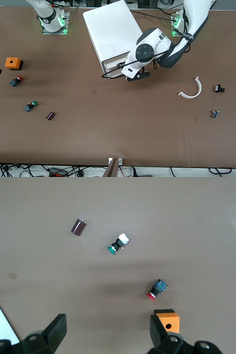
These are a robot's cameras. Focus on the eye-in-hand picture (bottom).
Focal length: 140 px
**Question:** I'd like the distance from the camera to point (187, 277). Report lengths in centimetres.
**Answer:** 54.2 cm

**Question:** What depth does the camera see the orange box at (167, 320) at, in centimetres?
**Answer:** 50.3 cm

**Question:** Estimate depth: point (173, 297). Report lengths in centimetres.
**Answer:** 55.6 cm

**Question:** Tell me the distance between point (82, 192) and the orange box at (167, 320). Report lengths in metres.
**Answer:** 0.538 m

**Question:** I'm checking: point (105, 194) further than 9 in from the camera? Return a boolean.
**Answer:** true

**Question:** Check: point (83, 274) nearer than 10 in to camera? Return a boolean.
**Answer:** false

